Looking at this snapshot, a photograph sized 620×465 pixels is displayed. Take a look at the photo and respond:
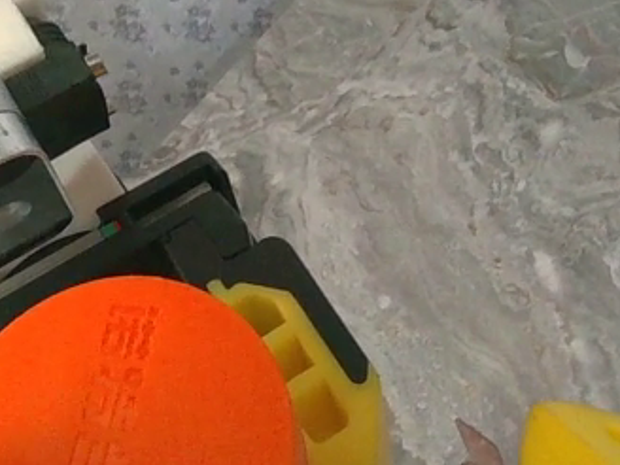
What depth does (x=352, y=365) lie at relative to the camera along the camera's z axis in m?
0.163

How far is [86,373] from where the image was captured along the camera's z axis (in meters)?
0.101

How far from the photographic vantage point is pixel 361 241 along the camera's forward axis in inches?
23.16

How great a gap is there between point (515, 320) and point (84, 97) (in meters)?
0.404

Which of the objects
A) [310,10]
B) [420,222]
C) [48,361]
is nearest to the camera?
[48,361]

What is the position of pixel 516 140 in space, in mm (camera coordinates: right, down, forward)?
(152, -69, 562)

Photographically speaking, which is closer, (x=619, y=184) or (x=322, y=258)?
(x=619, y=184)

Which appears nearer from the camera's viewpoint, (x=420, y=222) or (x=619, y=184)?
(x=619, y=184)

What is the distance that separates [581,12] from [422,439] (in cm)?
35.2

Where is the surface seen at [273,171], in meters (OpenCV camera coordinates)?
(-0.035, -0.057, 0.681)

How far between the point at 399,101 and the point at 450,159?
0.089 metres

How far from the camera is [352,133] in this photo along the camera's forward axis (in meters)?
0.653

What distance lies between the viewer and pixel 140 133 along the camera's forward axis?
33.53 inches

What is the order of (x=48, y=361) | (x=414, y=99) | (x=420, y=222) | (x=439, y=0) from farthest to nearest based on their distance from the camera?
(x=439, y=0), (x=414, y=99), (x=420, y=222), (x=48, y=361)

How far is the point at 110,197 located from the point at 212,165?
28 millimetres

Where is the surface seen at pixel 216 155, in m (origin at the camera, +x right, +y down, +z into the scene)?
(-0.095, -0.077, 0.735)

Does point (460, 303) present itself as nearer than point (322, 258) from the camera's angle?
Yes

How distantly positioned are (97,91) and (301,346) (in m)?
0.070

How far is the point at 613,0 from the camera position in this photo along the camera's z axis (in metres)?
0.580

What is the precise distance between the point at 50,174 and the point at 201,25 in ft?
2.431

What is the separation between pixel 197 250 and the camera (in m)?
0.174

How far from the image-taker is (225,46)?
0.861 m

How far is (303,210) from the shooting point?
637 mm
